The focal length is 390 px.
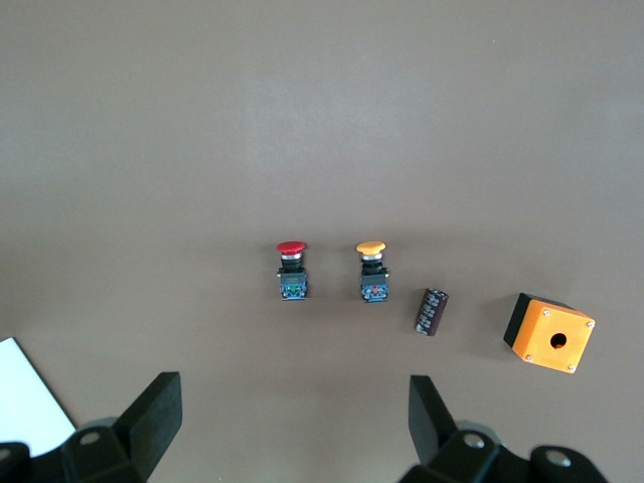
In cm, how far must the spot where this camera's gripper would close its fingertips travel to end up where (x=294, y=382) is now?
45.6

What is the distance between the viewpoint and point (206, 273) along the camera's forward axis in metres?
0.565

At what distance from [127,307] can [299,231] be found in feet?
0.934

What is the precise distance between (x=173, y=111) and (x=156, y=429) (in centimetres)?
48.7

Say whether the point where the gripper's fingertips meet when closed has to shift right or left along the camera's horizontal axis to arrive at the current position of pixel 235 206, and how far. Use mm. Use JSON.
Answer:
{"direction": "left", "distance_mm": 113}

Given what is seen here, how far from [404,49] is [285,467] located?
0.643 m

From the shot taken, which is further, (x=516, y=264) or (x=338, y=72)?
(x=516, y=264)

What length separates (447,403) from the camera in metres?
0.589

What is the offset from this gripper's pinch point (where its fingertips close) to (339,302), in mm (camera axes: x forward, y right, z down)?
(402, 33, 26)

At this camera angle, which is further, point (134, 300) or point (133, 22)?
point (134, 300)

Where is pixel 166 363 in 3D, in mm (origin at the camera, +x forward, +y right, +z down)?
(594, -242, 185)

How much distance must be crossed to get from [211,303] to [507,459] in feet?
1.698

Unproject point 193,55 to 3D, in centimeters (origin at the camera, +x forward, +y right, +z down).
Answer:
(51.0, -17.3, -24.7)

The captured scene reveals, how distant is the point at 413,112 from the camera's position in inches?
20.20

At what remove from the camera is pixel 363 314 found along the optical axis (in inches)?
22.37

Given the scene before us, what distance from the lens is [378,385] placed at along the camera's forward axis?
0.588m

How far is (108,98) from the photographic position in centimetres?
52.4

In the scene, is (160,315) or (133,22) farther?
(160,315)

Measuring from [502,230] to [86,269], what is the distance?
0.603m

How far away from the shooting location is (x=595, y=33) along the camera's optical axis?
0.488 meters

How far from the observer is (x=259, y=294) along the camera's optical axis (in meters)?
0.568

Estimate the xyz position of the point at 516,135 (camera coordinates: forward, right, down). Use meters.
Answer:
(0.514, 0.255, -0.143)

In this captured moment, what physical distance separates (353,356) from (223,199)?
29.7cm

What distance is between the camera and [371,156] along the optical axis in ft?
1.725

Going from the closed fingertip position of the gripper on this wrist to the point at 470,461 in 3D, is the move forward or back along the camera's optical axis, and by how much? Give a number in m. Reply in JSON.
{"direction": "back", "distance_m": 0.067}
